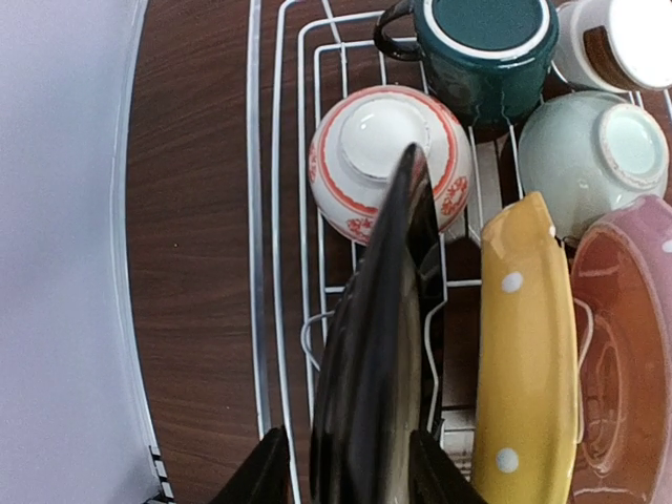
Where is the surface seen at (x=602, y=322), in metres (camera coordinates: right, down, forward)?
(0.129, 0.030, 0.144)

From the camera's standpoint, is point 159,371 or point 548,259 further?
point 159,371

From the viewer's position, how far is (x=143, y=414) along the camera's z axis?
30.5 cm

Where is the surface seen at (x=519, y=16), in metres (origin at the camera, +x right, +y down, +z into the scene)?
(0.091, -0.129, 0.139)

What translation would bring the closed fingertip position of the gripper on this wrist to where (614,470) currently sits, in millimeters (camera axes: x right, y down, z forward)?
(117, 38, 11)

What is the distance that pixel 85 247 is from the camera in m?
0.303

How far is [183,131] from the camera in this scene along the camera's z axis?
0.297 m

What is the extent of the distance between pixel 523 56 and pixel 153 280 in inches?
13.15

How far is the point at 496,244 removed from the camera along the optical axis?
4.55 inches

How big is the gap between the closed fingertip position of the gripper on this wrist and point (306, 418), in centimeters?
19.5

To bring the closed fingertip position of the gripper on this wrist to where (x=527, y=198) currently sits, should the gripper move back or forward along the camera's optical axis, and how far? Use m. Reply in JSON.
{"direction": "forward", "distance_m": 0.030}

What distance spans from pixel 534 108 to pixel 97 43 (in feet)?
1.566

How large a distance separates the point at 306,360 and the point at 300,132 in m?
0.183

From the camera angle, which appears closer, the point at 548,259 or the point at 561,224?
the point at 548,259

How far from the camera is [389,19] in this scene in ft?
0.603

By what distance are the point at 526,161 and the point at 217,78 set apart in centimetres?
27.8

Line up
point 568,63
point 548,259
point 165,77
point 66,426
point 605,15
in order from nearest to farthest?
point 548,259 → point 605,15 → point 568,63 → point 66,426 → point 165,77

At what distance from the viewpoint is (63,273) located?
0.273 m

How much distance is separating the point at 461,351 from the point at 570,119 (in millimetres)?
179

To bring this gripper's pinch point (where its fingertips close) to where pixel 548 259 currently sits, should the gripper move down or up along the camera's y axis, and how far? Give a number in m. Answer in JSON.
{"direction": "up", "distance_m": 0.054}

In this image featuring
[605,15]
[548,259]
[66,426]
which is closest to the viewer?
[548,259]

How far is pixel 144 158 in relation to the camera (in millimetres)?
305

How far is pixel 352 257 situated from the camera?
265 mm

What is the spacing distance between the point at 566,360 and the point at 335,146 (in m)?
0.160

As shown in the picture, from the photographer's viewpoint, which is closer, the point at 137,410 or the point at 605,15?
the point at 605,15

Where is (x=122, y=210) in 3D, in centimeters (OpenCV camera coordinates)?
(-22.7, -5.3, 31.0)

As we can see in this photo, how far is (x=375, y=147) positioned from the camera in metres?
0.178
